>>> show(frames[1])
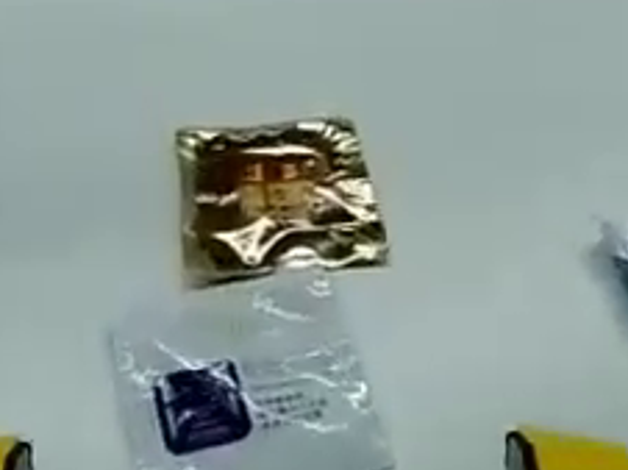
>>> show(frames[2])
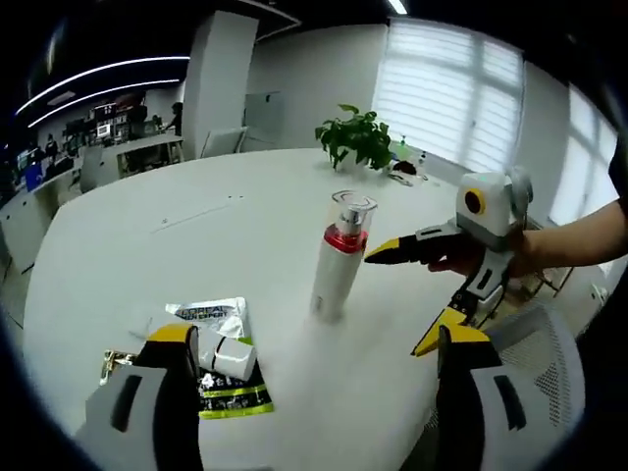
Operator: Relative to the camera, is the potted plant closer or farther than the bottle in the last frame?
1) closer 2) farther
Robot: 2
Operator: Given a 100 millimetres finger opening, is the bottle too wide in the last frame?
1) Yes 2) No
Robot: 2
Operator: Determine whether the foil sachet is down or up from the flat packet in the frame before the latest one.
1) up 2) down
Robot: 1
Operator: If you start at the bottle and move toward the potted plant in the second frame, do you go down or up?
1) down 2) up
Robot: 2
